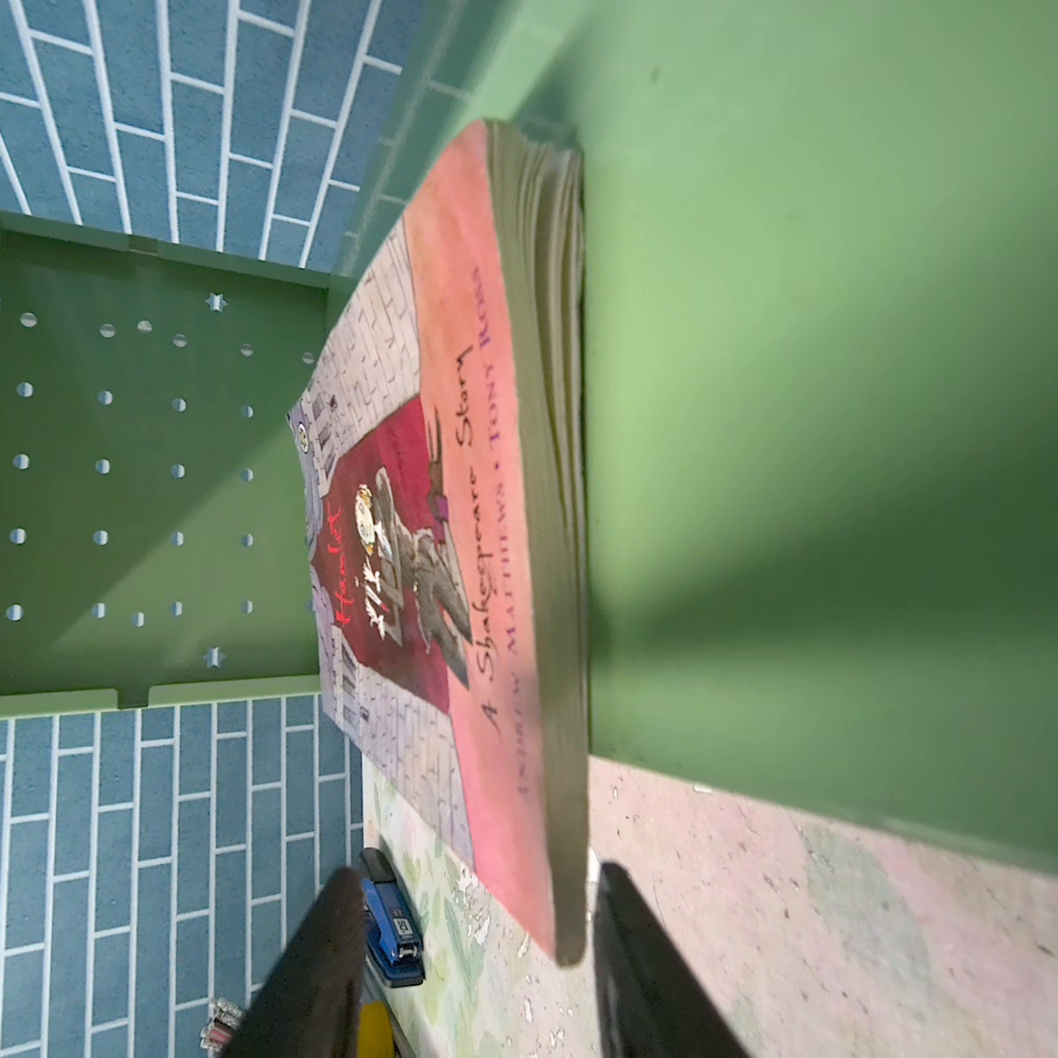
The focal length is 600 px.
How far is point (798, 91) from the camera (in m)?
0.062
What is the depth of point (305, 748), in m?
0.779
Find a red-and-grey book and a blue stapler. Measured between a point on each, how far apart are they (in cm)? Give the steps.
Red-and-grey book: pixel (457, 550), depth ≈ 12.5 cm
Blue stapler: pixel (392, 926), depth ≈ 54.5 cm
Gap across the image ≈ 32.4 cm
Depth gap = 54.5 - 12.5 = 42.0 cm
Straight-line distance = √(gap across the image² + depth gap²) = √(32.4² + 42.0²) = 53.0 cm
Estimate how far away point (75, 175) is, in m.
0.506
